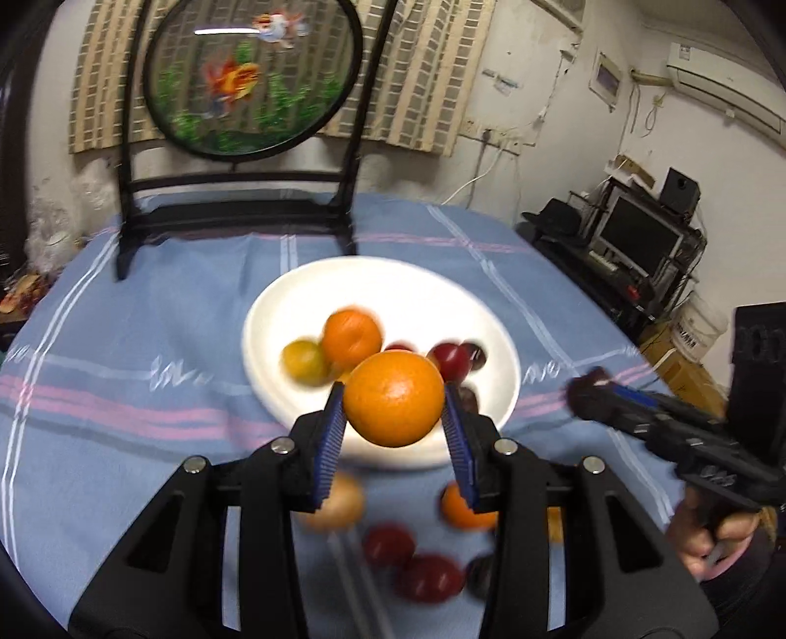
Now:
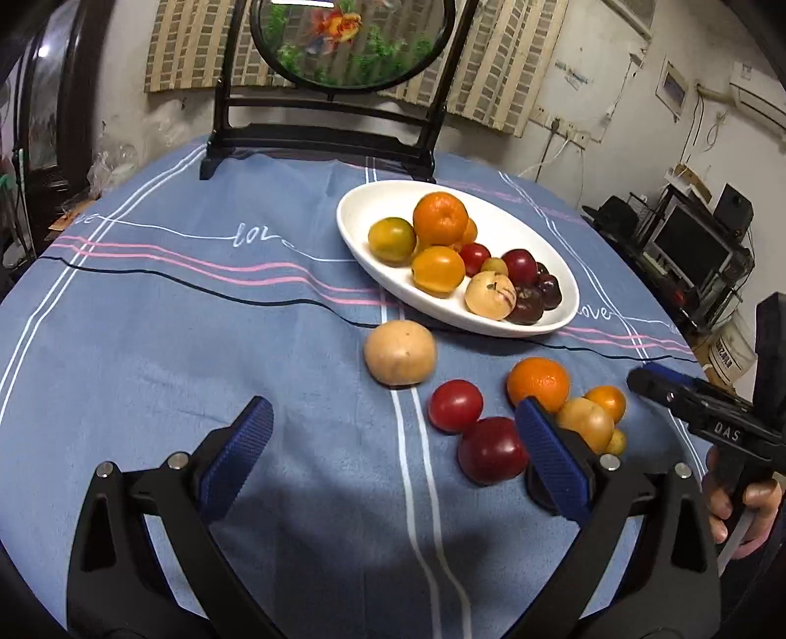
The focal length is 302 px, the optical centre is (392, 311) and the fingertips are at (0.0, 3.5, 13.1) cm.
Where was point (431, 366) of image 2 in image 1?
[360, 514]
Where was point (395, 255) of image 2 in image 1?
[311, 380]
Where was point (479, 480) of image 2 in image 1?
[421, 601]
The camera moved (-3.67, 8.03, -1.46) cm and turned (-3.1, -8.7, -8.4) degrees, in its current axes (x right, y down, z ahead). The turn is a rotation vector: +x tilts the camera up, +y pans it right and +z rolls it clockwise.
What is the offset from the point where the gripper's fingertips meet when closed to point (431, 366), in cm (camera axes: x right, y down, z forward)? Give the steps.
Match in image 1: (360, 514)
Lens distortion: too large to triangulate
Depth by eye ≈ 18.1 cm
Right of the camera = (x - centre x) * depth / focal length = (431 - 392) * 18.1 / 302 = 2.3 cm
Down from the camera = (y - centre y) * depth / focal length = (366 - 311) * 18.1 / 302 = 3.3 cm
Offset = (right, down, depth) - fingertips = (2.3, 3.3, 18.1) - (0.0, 3.5, 13.1) = (2.3, -0.2, 5.0) cm
Is that point where the fingertips would close? no
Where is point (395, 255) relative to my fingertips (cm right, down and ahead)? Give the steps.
Match in image 1: (311, 380)
Lens distortion: small
Without the rotation = (311, 380) rotated by (3.1, 8.7, 8.4) degrees = (351, 352)
Disparity in y = 352 - 255 = 97 px
Pixels from centre = 352 - 311 = 41 px
Depth = (focal length * move down - pixels from centre * move ahead) / disparity = (302 * 8.03 - 41 * (-1.46)) / 97 = (2425.06 - (-59.86)) / 97 = 2484.92 / 97 = 25.6 cm
Right of the camera = (x - centre x) * depth / focal length = (395 - 392) * 25.6 / 302 = 0.3 cm
Down from the camera = (y - centre y) * depth / focal length = (255 - 311) * 25.6 / 302 = -4.7 cm
Offset = (right, down, depth) - fingertips = (0.3, -4.7, 25.6) - (0.0, 3.5, 13.1) = (0.3, -8.2, 12.5) cm
Is that point where the fingertips would close? no
